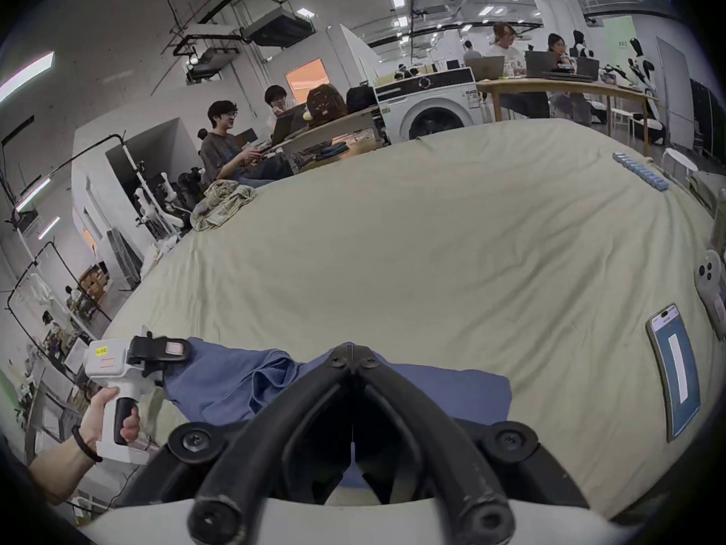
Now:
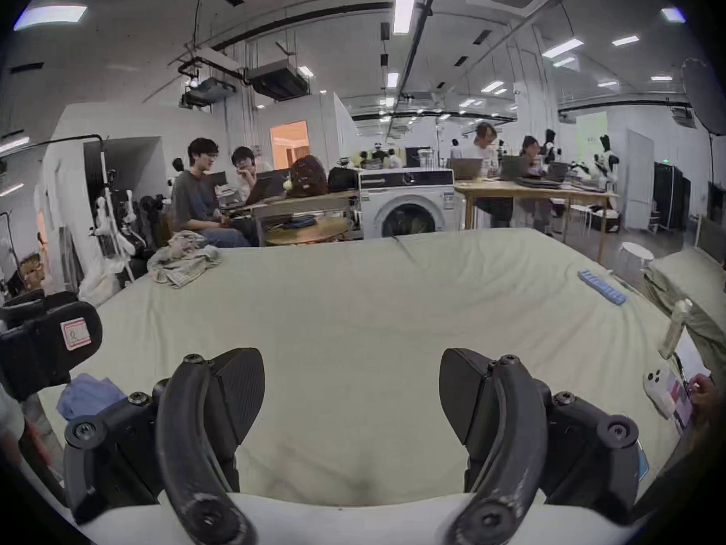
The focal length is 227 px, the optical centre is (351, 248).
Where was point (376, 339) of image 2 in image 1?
[386, 215]
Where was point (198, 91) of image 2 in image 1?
[201, 64]
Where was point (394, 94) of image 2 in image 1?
[406, 13]
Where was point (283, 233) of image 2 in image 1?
[317, 164]
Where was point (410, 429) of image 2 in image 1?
[410, 289]
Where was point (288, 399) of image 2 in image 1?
[298, 277]
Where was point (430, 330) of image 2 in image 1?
[441, 201]
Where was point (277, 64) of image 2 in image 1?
[272, 14]
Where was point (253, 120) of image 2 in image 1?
[266, 73]
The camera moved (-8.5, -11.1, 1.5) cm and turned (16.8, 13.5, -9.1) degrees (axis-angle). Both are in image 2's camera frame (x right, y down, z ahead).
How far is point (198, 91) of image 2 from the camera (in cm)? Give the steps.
Same point in image 1: (201, 64)
Lens distortion: too large to triangulate
Depth by eye ≈ 365.5 cm
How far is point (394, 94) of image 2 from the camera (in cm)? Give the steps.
Same point in image 1: (406, 13)
Lens distortion: too large to triangulate
Depth by eye ≈ 643.1 cm
